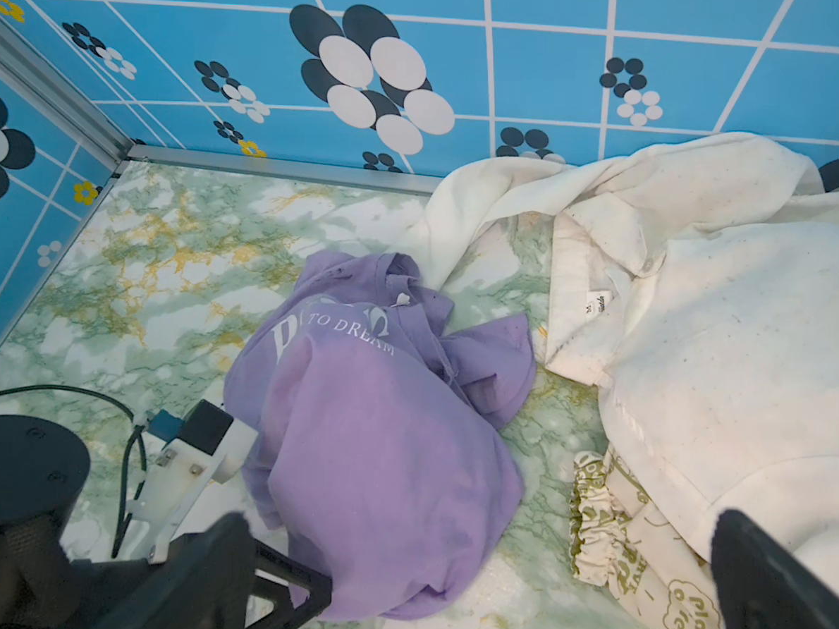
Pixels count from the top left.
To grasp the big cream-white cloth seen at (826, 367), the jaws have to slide right.
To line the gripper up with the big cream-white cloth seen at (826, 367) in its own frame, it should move 8.0 inches to the right and 3.3 inches down.
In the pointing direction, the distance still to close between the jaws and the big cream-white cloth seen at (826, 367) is 6.1 inches.
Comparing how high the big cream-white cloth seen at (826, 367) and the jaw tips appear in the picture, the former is higher.
